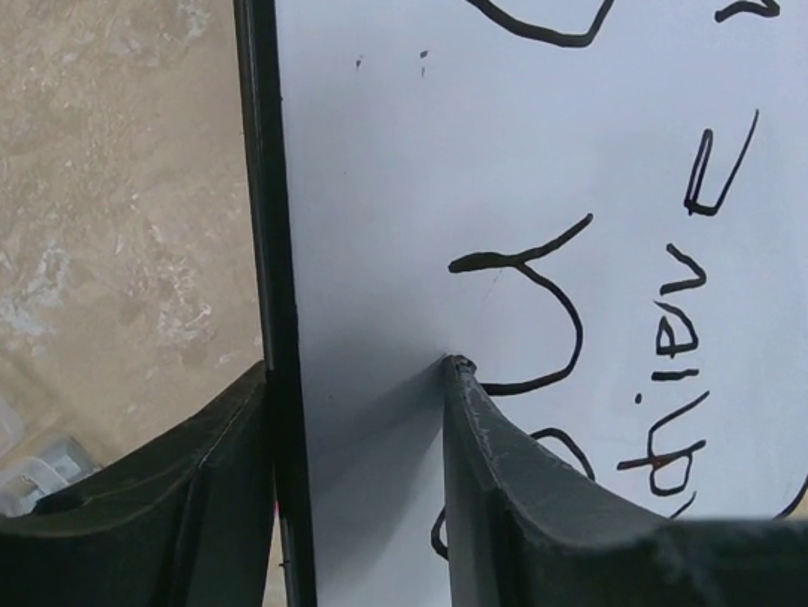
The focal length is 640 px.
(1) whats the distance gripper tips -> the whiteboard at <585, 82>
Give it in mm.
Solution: About 92 mm.
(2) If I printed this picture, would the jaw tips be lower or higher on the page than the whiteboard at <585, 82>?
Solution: Lower.
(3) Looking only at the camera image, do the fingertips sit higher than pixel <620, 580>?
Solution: Yes.
